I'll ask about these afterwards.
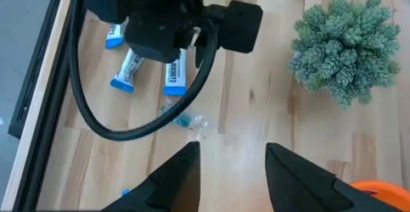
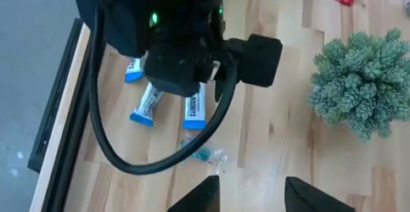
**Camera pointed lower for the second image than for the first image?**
no

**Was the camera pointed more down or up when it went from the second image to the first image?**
down

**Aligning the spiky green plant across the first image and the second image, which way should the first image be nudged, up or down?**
down

